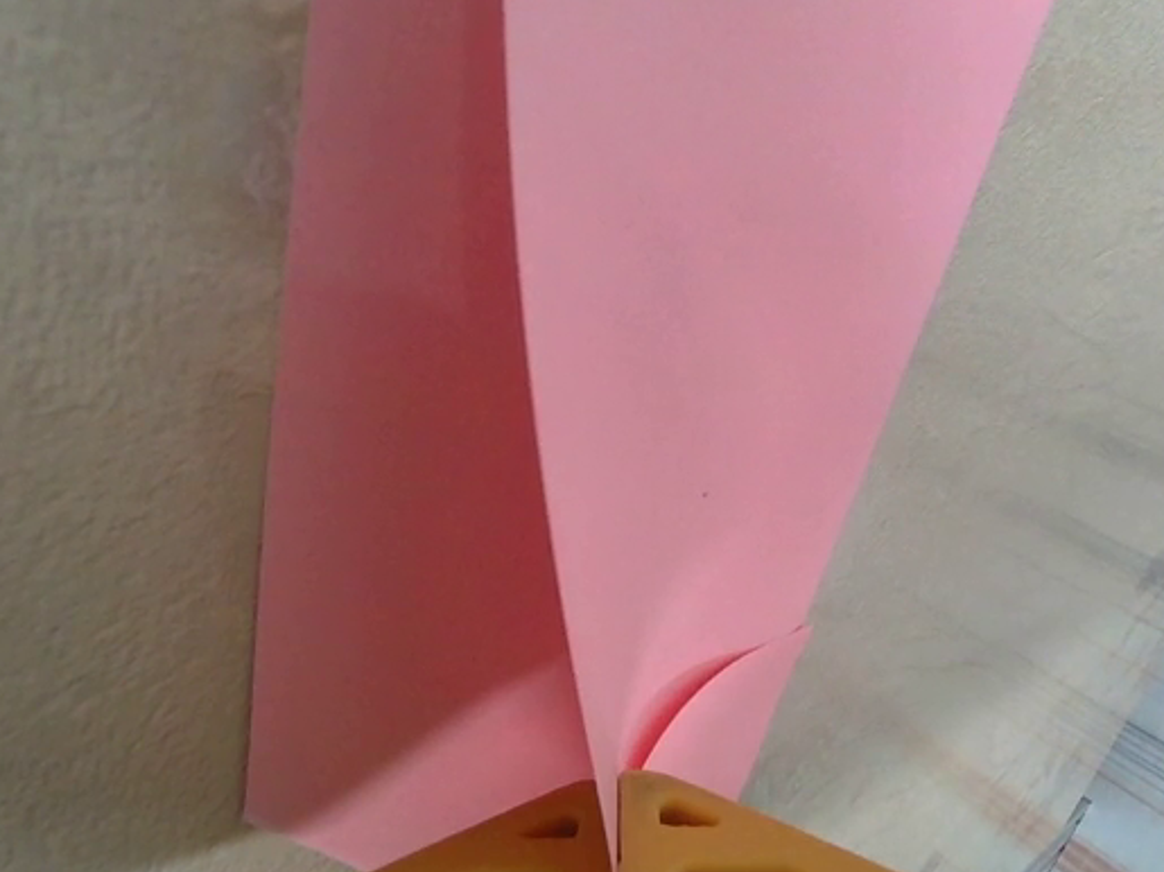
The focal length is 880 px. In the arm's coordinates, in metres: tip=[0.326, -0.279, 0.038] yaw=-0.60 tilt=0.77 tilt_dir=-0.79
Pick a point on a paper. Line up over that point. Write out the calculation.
Paper: pixel (507, 617)
Going straight down, the gripper lands at: (511, 723)
Offset right in the image ≈ 0.000 m
Offset up in the image ≈ 0.017 m
Image right, in the arm's axes = (cos(yaw), sin(yaw)) = (cos(-0.60), sin(-0.60)) = (0.825, -0.565)
Image up, in the arm's axes = (-sin(yaw), cos(yaw)) = (0.565, 0.825)
Move = offset right · image right + offset up · image up = 0.000 · (0.825, -0.565) + 0.017 · (0.565, 0.825) = (0.010, 0.014) m
Goal = tip + move = (0.326, -0.279) + (0.010, 0.014) = (0.336, -0.265) m
Distance to move = √(0.010² + 0.014²) = 0.017 m
Lined up before moving (within 0.02 m)? 0.017 < 0.02, so yes
